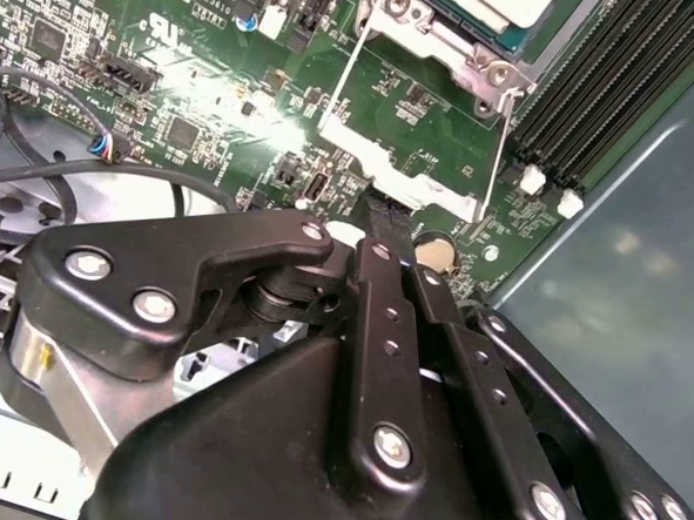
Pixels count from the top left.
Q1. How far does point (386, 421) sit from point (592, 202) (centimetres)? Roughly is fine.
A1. 17 cm

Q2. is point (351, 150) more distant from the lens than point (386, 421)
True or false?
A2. true

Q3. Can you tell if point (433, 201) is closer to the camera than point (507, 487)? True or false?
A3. false

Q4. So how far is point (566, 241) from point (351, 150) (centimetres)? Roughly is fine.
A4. 10 cm

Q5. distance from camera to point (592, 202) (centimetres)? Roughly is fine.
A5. 20 cm

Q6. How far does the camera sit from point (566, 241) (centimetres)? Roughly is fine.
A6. 21 cm

